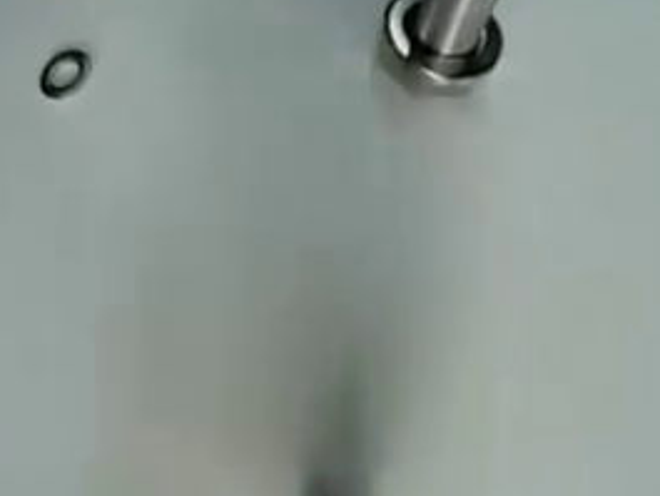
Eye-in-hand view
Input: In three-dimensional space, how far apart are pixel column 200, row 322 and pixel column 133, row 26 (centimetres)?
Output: approx 10.5 centimetres
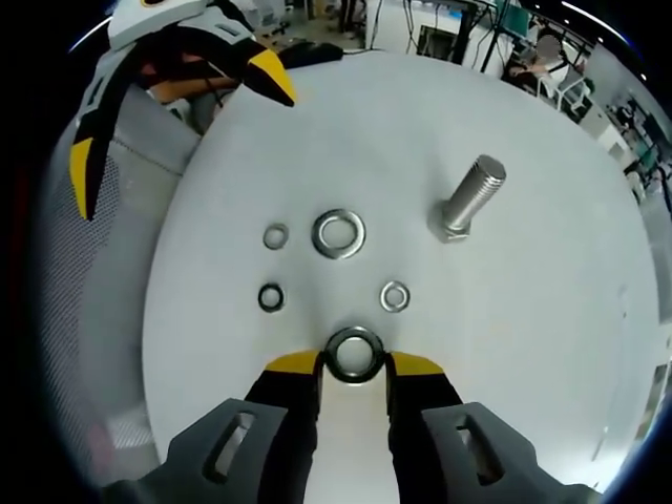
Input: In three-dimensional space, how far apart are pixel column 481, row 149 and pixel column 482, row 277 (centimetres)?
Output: approx 13.8 centimetres
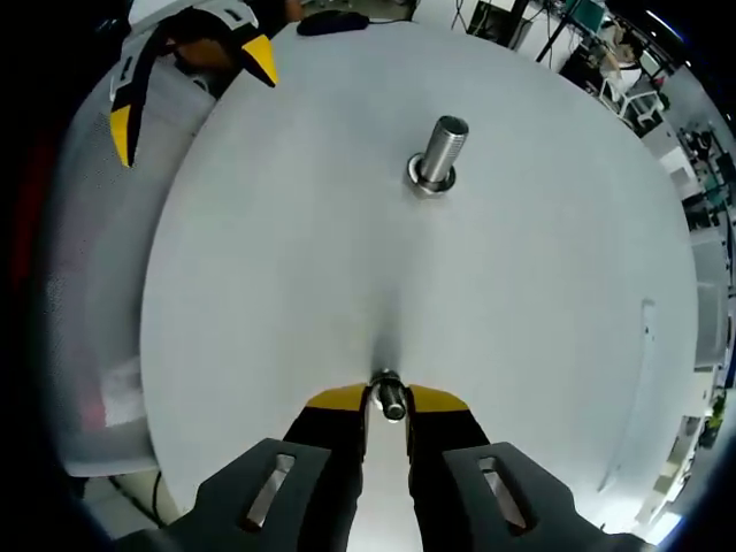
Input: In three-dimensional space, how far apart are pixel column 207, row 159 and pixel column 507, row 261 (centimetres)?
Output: approx 28.3 centimetres
